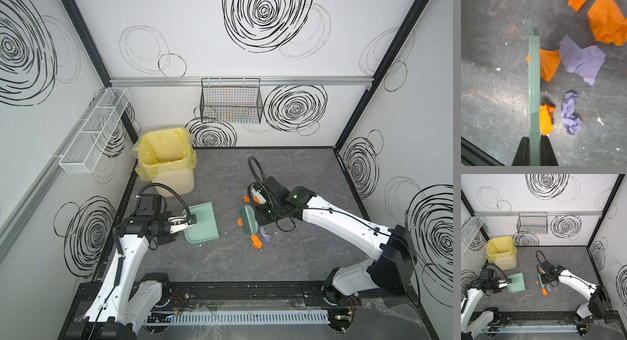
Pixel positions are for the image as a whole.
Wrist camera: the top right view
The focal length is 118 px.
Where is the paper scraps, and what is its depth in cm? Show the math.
Location: (609, 20)
Endpoints: (592, 5), (624, 42)
Apparent size = √((624 − 592)² + (42 − 5)²) = 49 px
Physical size ≈ 7.8 cm
Distance = focal length × physical size ÷ apparent size = 118 × 7.8 ÷ 49 = 18.8 cm
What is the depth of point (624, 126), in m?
0.205
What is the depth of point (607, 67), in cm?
20.5
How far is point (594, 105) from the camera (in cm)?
21.4
